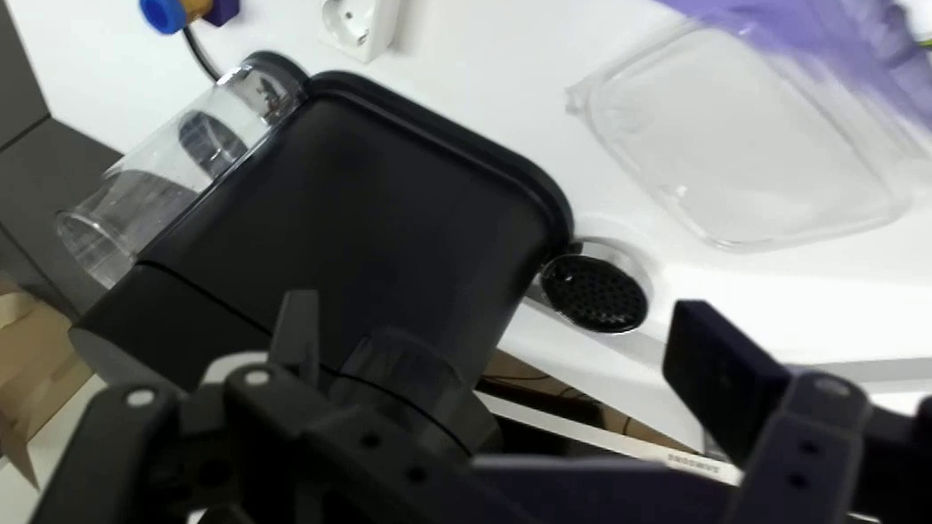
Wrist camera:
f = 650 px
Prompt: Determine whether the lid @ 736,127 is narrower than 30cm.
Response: yes

